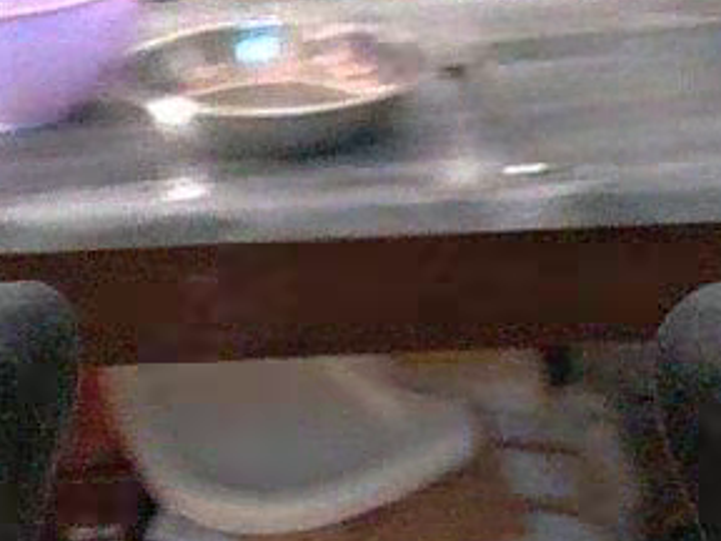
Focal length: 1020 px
What's the z-distance of point x=496, y=51 from the camera (centimeters)?
56.2 centimetres.
What's the z-distance of point x=309, y=128 from the camera (centimeters)?
40.6 centimetres.
What's the z-distance of point x=531, y=391 from the camera (centimeters)?
99.9 centimetres.
What's the z-distance of point x=614, y=13 from the camera (centimeters)?
63.5 centimetres.
What's the z-distance of point x=306, y=234 from the camera (centimeters)?
39.9 centimetres.
What's the z-distance of point x=38, y=321 from the camera (centimeters)?
8.9 centimetres.
Estimate, in the real 3D scene, the distance from point x=456, y=514 to point x=306, y=234. [centimeters]
~53.5 centimetres
Give the depth of point x=456, y=514 relative to the camera. [centimeters]
I'd estimate 87.4 centimetres.
